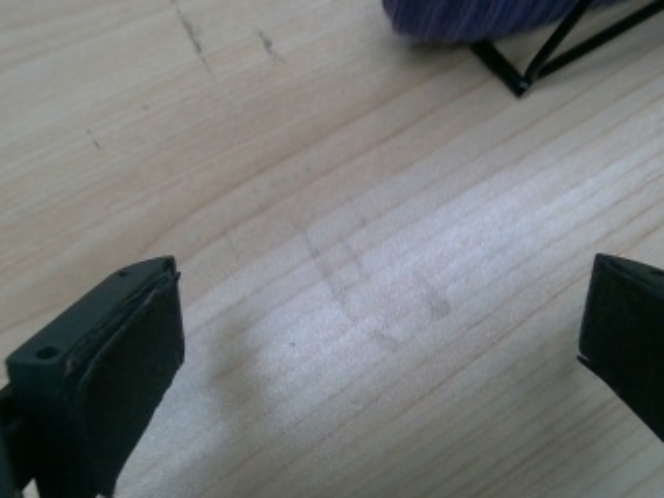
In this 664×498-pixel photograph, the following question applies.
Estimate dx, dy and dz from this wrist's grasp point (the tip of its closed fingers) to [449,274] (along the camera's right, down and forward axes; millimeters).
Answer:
(22, -1, 8)

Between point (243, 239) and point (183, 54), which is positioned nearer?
point (243, 239)

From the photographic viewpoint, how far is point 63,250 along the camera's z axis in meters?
0.132

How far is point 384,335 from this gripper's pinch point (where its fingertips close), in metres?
0.016

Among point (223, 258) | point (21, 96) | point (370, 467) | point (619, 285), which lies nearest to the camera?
point (619, 285)

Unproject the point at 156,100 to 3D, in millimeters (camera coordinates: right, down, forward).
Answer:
(-58, -49, 147)

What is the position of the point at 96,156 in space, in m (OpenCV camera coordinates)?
(-0.074, -0.029, 0.142)

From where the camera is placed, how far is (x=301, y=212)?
131 mm

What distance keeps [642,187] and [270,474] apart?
0.126m

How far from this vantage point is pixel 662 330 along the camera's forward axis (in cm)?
7.2

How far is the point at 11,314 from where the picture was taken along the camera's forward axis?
12.6cm

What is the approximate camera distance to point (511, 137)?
13.4 cm

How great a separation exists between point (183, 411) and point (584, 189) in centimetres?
12.4

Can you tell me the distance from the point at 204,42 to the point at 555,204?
0.408ft

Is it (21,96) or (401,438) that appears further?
(21,96)

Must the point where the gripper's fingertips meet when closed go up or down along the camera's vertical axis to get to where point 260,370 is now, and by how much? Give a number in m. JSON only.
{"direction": "down", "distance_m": 0.024}

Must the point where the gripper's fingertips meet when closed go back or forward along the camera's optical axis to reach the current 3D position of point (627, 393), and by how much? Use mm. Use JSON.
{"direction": "back", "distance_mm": 32}

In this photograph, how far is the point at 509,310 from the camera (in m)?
0.117

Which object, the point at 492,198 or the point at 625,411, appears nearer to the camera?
the point at 625,411

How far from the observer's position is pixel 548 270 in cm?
11.9

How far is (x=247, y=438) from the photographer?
0.111 m

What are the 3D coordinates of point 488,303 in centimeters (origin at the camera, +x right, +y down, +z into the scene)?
(4.1, 1.4, 11.8)

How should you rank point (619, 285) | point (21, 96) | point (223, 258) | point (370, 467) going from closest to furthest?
point (619, 285), point (370, 467), point (223, 258), point (21, 96)

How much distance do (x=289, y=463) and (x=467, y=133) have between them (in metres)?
0.104

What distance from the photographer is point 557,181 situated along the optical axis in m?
0.128

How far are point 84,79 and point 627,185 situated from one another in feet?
0.571
